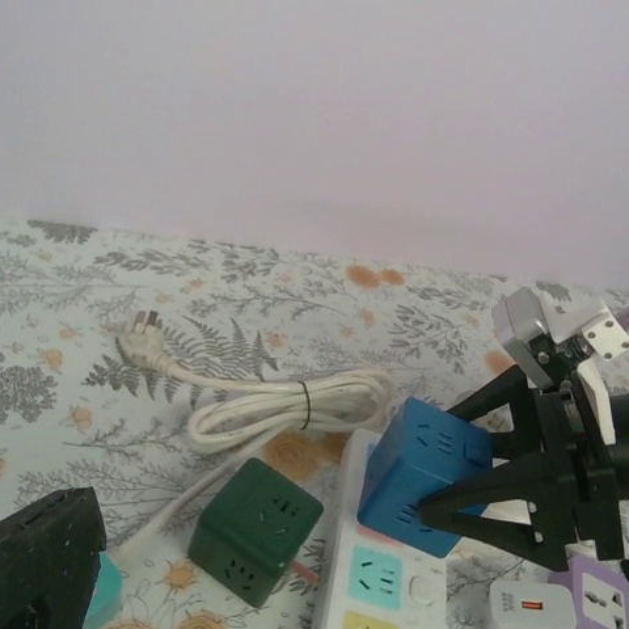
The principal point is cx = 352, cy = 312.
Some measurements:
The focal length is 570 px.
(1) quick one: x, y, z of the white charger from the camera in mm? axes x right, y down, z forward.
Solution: 110, 180, 350
